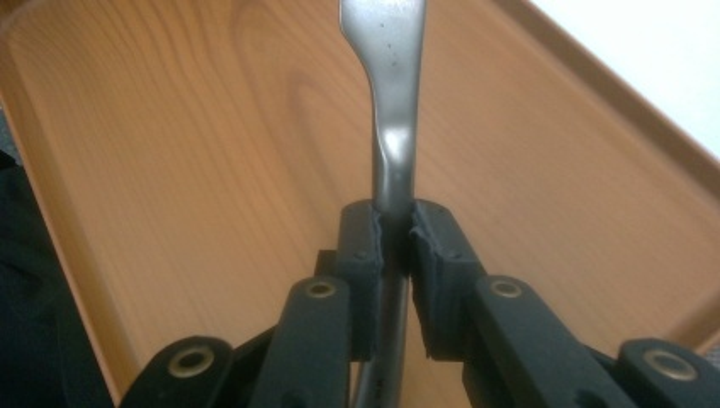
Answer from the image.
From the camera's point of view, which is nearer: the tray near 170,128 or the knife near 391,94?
The knife

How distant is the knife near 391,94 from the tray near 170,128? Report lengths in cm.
15.7 centimetres

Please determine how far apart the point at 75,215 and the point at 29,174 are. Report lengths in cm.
3.4 centimetres

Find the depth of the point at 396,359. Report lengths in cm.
10.0 centimetres

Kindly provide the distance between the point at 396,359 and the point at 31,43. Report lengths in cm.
28.5 centimetres

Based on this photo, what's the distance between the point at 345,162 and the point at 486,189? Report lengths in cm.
7.0 centimetres

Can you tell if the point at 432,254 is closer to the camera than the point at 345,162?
Yes

